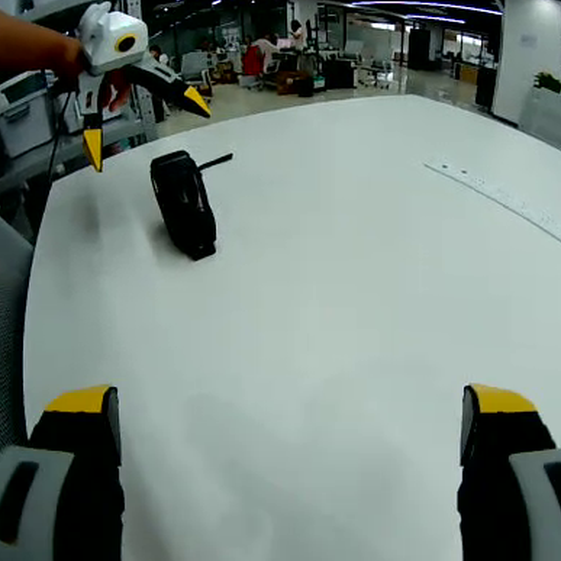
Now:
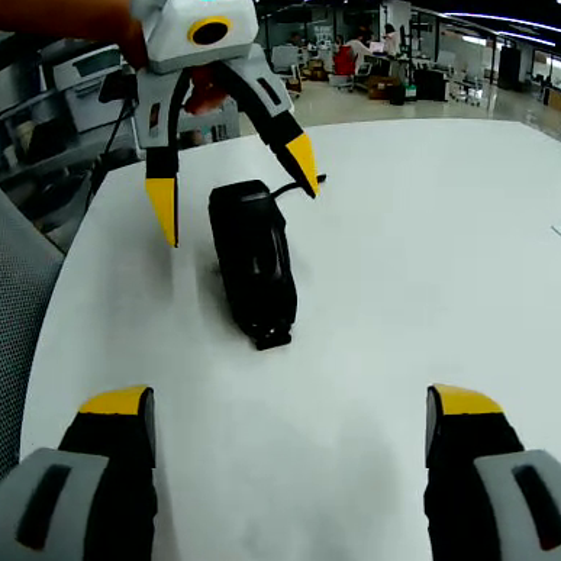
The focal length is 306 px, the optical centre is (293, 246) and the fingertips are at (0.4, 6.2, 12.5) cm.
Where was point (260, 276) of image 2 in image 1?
[188, 205]
